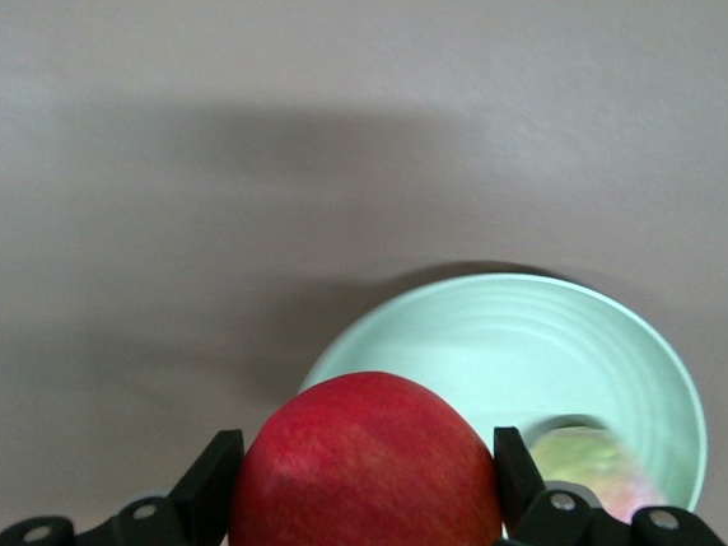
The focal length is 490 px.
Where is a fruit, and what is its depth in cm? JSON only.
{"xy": [365, 472], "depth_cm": 12.1}
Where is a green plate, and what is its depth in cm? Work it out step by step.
Pixel: (523, 351)
Endpoints: (368, 314), (703, 419)
Size in the image = √((703 − 368)² + (419 − 314)²) = 351 px
Actual size ≈ 18.9 cm
Depth = focal length × actual size / size in the image = 490 × 18.9 / 351 = 26.4 cm
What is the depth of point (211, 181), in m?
0.26
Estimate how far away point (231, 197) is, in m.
0.26
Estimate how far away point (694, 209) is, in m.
0.26
